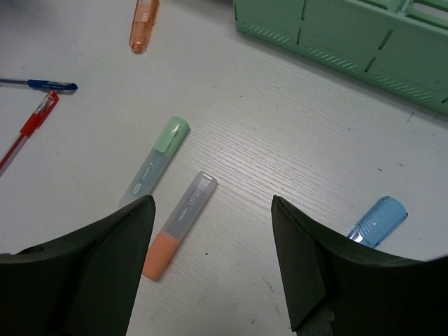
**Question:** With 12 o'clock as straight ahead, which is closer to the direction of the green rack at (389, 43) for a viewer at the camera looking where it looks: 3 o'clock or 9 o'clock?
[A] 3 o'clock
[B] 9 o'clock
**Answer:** A

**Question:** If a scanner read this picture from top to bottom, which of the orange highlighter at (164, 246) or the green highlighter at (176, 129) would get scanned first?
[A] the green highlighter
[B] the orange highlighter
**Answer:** A

